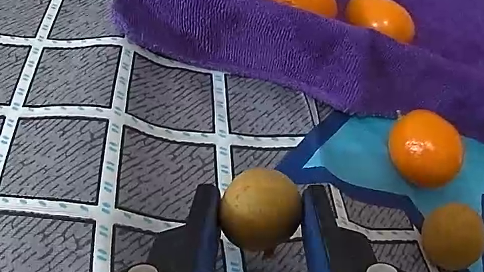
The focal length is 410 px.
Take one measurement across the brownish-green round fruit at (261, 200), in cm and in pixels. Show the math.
Actual size ≈ 2.4 cm
Edges: (255, 252), (266, 168)
Size in pixels = √((266 - 255)² + (252 - 168)²) = 85 px
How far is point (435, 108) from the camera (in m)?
0.19
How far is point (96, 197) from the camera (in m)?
0.12
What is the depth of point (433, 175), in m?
0.16
